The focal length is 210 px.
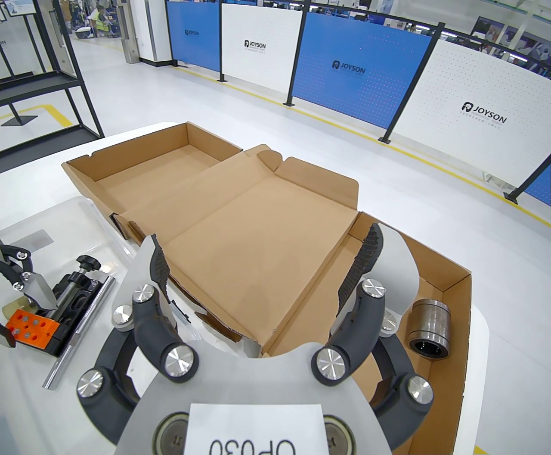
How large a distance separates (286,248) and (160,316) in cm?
25.9

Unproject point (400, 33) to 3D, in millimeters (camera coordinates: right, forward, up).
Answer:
(1365, 1792, 1862)

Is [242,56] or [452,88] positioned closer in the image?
[452,88]

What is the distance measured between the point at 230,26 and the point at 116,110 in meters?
1.953

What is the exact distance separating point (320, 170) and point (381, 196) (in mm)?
1542

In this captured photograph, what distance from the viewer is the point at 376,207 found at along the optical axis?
1591mm

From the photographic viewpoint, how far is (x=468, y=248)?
1.392m

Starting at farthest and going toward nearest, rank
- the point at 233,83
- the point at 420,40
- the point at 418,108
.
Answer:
the point at 233,83
the point at 418,108
the point at 420,40

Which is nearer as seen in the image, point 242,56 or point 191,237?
point 191,237

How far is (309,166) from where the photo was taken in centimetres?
43.1

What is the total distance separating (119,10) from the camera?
3.280 m

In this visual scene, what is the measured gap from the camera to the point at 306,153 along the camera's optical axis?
2025 mm

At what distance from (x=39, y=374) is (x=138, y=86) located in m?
3.772

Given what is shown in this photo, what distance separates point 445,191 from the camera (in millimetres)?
1820

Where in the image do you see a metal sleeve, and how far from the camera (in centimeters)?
(428, 327), 27.4 centimeters

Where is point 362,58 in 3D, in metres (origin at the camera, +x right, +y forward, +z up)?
(1.099, 2.089, 1.806)

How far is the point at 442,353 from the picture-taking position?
0.264m

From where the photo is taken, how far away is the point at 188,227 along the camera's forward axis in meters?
0.352
